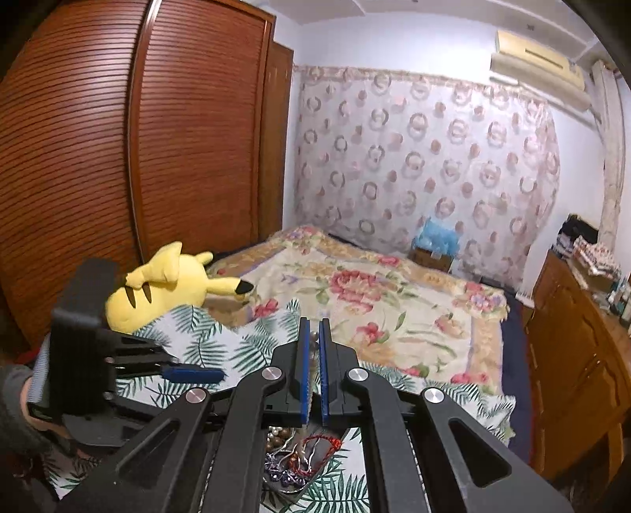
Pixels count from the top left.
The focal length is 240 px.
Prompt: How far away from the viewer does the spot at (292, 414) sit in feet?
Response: 0.2 feet

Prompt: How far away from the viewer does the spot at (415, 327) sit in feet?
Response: 2.8 feet

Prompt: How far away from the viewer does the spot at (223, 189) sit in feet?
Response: 3.7 feet

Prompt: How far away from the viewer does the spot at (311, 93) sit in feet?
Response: 6.0 feet

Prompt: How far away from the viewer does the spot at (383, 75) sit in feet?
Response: 4.8 feet

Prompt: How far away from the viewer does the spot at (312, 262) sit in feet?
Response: 4.2 feet

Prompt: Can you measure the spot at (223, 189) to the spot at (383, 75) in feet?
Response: 5.2 feet

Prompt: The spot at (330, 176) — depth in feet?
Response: 6.8 feet

